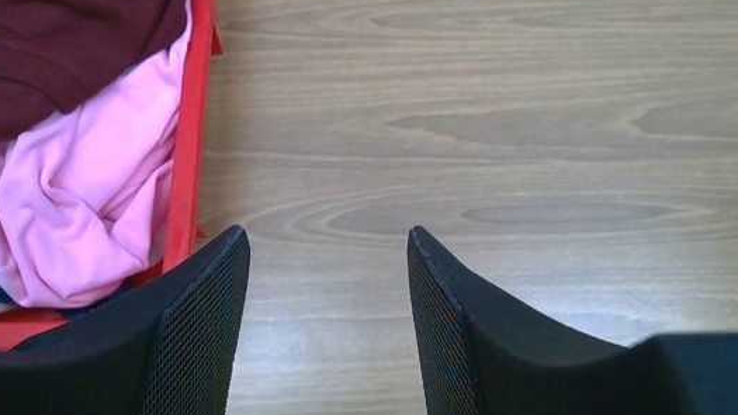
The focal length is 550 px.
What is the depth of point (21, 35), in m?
0.308
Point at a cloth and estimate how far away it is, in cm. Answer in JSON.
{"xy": [58, 210], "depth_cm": 30.9}
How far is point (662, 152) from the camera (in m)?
0.412
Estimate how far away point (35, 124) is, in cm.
30.6
